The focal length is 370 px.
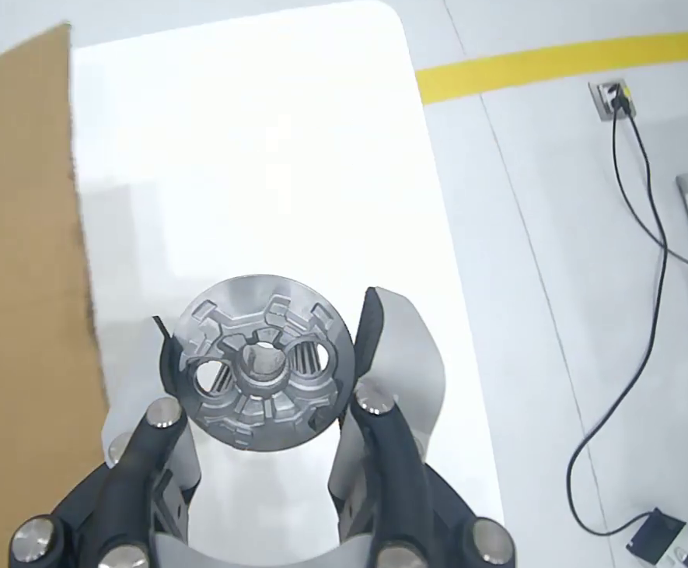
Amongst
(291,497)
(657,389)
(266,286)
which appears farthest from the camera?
(657,389)

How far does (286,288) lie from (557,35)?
146.6cm

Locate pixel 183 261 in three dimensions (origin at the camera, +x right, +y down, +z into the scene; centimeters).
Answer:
(-14.1, -1.8, 31.3)

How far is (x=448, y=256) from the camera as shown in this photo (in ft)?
1.162

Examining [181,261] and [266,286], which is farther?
[181,261]

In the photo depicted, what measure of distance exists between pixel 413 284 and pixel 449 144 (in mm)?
810

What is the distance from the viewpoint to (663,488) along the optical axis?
3.069 ft

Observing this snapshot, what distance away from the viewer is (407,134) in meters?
0.365

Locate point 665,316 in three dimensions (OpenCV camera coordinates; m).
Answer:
(0.818, 0.085, 1.055)

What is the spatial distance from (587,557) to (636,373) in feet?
1.430

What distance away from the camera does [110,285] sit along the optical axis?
0.300m

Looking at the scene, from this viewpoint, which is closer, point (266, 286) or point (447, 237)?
point (266, 286)

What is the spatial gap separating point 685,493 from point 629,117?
999 mm

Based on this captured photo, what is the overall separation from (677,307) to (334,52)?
1175 millimetres

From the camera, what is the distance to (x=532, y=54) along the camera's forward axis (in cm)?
116.5

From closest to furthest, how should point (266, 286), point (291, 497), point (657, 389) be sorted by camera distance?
point (266, 286) < point (291, 497) < point (657, 389)

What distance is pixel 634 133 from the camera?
3.872 ft

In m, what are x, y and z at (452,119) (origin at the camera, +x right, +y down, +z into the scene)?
(0.280, -0.429, 1.054)

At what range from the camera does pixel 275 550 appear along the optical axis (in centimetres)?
29.5

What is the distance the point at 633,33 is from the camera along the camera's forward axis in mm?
1261

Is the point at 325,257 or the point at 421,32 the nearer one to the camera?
the point at 325,257

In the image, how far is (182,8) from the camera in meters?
0.994

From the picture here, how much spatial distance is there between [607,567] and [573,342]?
1.655 feet
